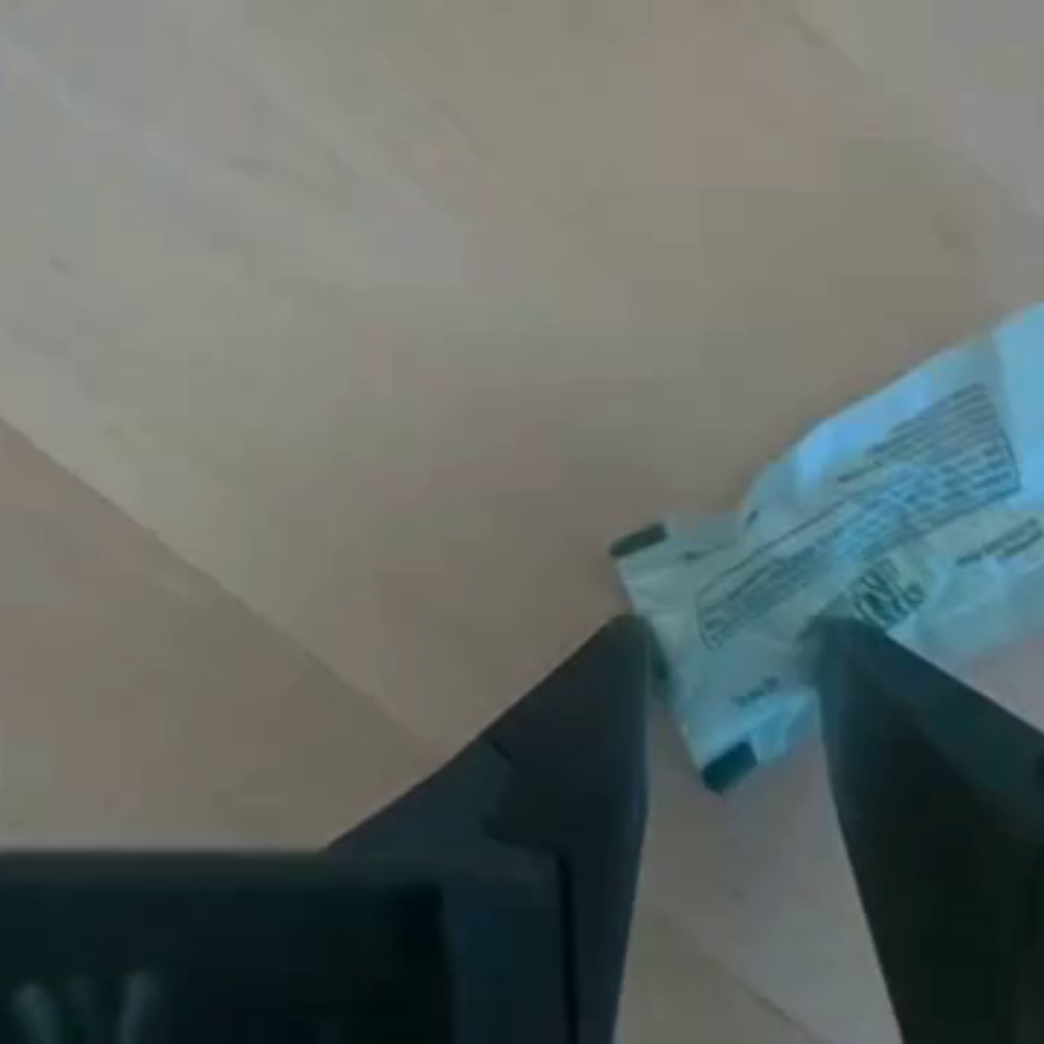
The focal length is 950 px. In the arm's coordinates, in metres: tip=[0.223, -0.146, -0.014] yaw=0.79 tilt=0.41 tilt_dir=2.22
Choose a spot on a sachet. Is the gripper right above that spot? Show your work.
Sachet: at (900, 537)
Where the gripper would land: (744, 682)
Gap right in the image ≈ 0.016 m
Gap up in the image ≈ 0.016 m
Image right, in the arm's axes = (cos(yaw), sin(yaw)) = (cos(0.79), sin(0.79)) = (0.704, 0.710)
Image up, in the arm's axes = (-sin(yaw), cos(yaw)) = (-0.710, 0.704)
Move = gap right × image right + gap up × image up = 0.016 × (0.704, 0.710) + 0.016 × (-0.710, 0.704) = (0.000, 0.023) m
Target = tip + move = (0.223, -0.146) + (0.000, 0.023) = (0.223, -0.123) m
Distance to move = √(0.000² + 0.023²) = 0.023 m
Lined up (within 0.02 m)? 0.023 ≥ 0.02, so no
